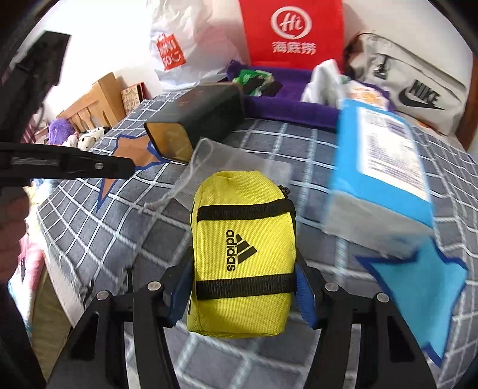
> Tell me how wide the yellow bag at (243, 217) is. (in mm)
About 55 millimeters
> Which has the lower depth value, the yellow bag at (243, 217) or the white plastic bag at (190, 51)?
The yellow bag
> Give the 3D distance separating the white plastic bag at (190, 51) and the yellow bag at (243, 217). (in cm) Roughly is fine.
About 41 centimeters
